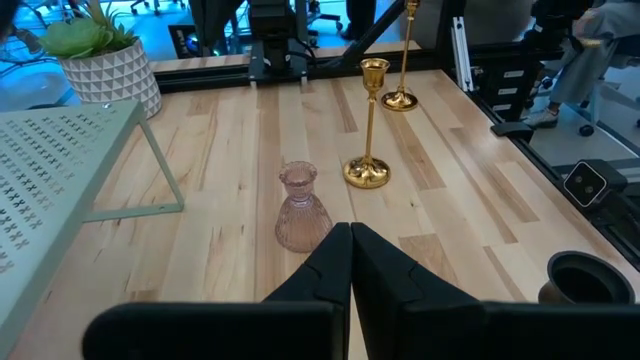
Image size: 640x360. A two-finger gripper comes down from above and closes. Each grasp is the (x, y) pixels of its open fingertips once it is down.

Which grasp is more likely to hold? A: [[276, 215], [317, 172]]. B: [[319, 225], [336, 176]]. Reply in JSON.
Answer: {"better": "A", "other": "slips"}

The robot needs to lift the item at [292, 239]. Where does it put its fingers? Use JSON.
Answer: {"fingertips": [[264, 209], [339, 189]]}

